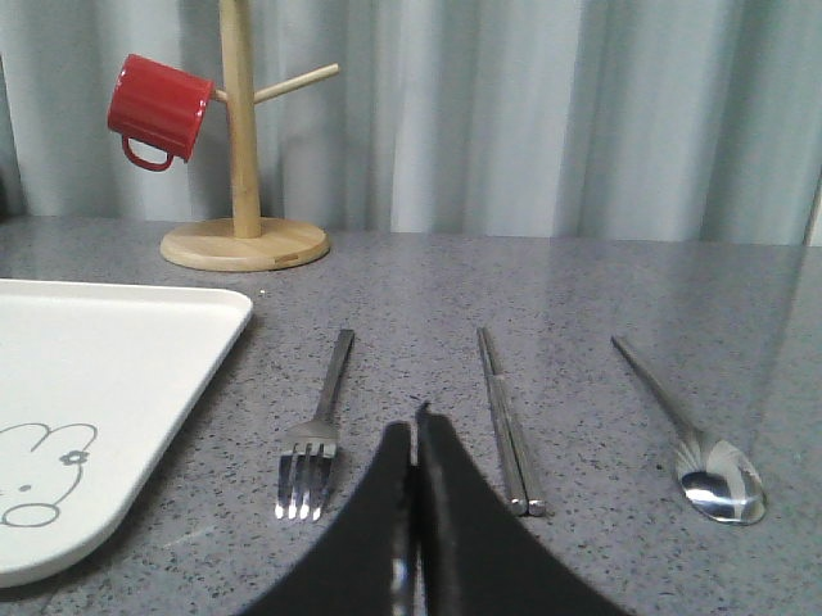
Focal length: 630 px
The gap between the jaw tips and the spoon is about 22.0 cm.
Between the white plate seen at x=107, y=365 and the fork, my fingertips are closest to the fork.
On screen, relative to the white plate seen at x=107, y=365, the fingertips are lower.
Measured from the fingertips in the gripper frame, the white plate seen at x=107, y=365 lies 17.6 cm left, 9.6 cm down and 22.8 cm forward.
